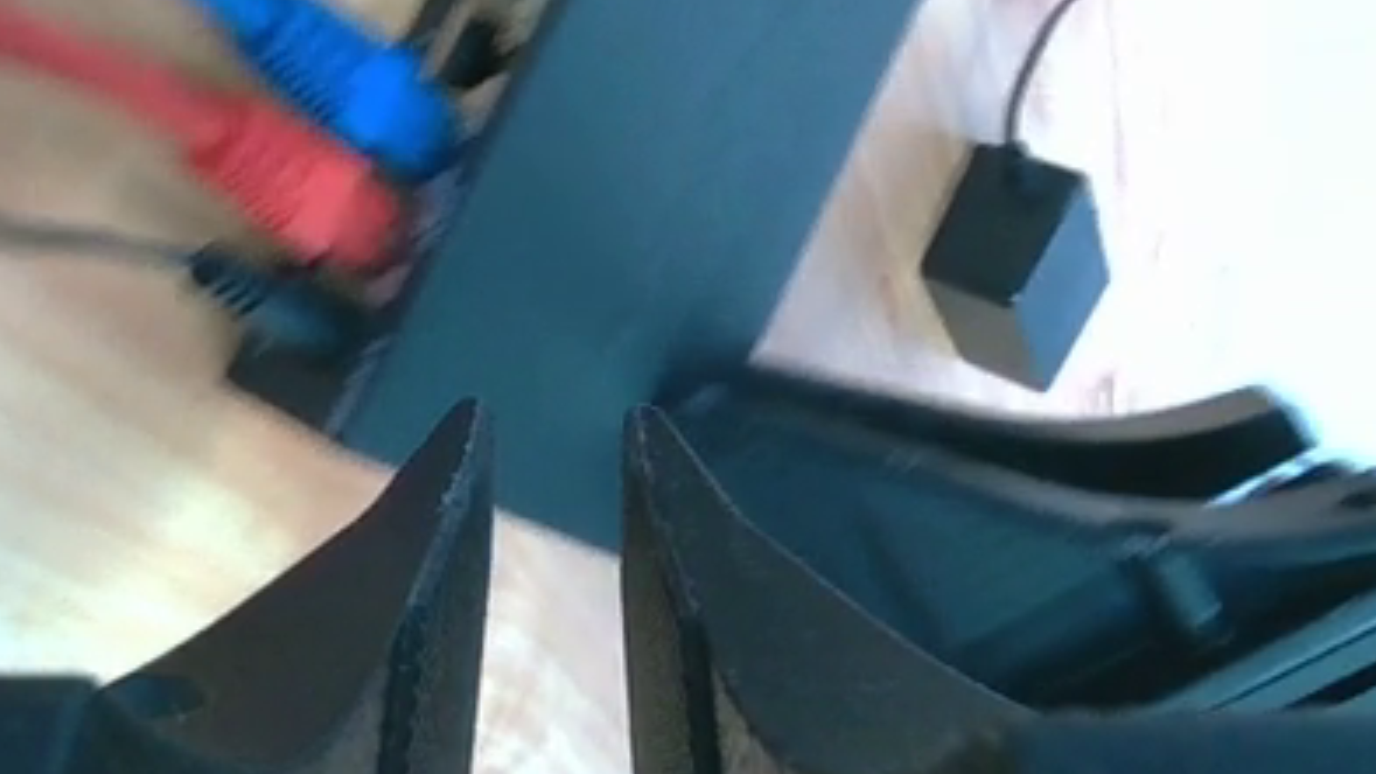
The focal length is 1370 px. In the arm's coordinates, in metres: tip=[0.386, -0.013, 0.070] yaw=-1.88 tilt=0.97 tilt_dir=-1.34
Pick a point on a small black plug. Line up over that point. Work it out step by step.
Small black plug: at (260, 309)
Going straight down, the gripper lands at: (282, 331)
Gap right in the picture ≈ -0.002 m
Gap up in the picture ≈ 0.004 m
Picture right, in the arm's axes = (cos(yaw), sin(yaw)) = (cos(-1.88), sin(-1.88)) = (-0.304, -0.953)
Picture up, in the arm's axes = (-sin(yaw), cos(yaw)) = (0.953, -0.304)
Move = gap right × picture right + gap up × picture up = -0.002 × (-0.304, -0.953) + 0.004 × (0.953, -0.304) = (0.004, 0.001) m
New position = tip + move = (0.386, -0.013) + (0.004, 0.001) = (0.390, -0.012) m
Length of the move = √(0.004² + 0.001²) = 0.004 m
Lined up to begin with (within 0.02 m)? 0.004 < 0.02, so yes
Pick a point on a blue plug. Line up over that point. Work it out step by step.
Blue plug: at (337, 68)
Going straight down, the gripper lands at: (282, 331)
Gap right in the picture ≈ 0.012 m
Gap up in the picture ≈ 0.032 m
Picture right, in the arm's axes = (cos(yaw), sin(yaw)) = (cos(-1.88), sin(-1.88)) = (-0.304, -0.953)
Picture up, in the arm's axes = (-sin(yaw), cos(yaw)) = (0.953, -0.304)
Move = gap right × picture right + gap up × picture up = 0.012 × (-0.304, -0.953) + 0.032 × (0.953, -0.304) = (0.027, -0.021) m
New position = tip + move = (0.386, -0.013) + (0.027, -0.021) = (0.413, -0.034) m
Length of the move = √(0.027² + (-0.021)²) = 0.034 m
Lined up to begin with (within 0.02 m)? 0.034 ≥ 0.02, so no
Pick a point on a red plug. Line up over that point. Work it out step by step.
Red plug: at (295, 197)
Going straight down, the gripper lands at: (282, 331)
Gap right in the picture ≈ 0.003 m
Gap up in the picture ≈ 0.018 m
Picture right, in the arm's axes = (cos(yaw), sin(yaw)) = (cos(-1.88), sin(-1.88)) = (-0.304, -0.953)
Picture up, in the arm's axes = (-sin(yaw), cos(yaw)) = (0.953, -0.304)
Move = gap right × picture right + gap up × picture up = 0.003 × (-0.304, -0.953) + 0.018 × (0.953, -0.304) = (0.016, -0.008) m
New position = tip + move = (0.386, -0.013) + (0.016, -0.008) = (0.402, -0.021) m
Length of the move = √(0.016² + (-0.008)²) = 0.018 m
Lined up to begin with (within 0.02 m)? 0.018 < 0.02, so yes
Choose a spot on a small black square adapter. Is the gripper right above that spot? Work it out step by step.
Small black square adapter: at (1013, 264)
Going straight down, the gripper lands at: (282, 331)
Gap right in the picture ≈ 0.243 m
Gap up in the picture ≈ -0.074 m, after correcting for the viewing angle (in raw pixels, the point is above the landing spot)
Picture right, in the arm's axes = (cos(yaw), sin(yaw)) = (cos(-1.88), sin(-1.88)) = (-0.304, -0.953)
Picture up, in the arm's axes = (-sin(yaw), cos(yaw)) = (0.953, -0.304)
Move = gap right × picture right + gap up × picture up = 0.243 × (-0.304, -0.953) + (-0.074) × (0.953, -0.304) = (-0.144, -0.209) m
New position = tip + move = (0.386, -0.013) + (-0.144, -0.209) = (0.242, -0.222) m
Length of the move = √((-0.144)² + (-0.209)²) = 0.254 m
Lined up (within 0.02 m)? 0.254 ≥ 0.02, so no
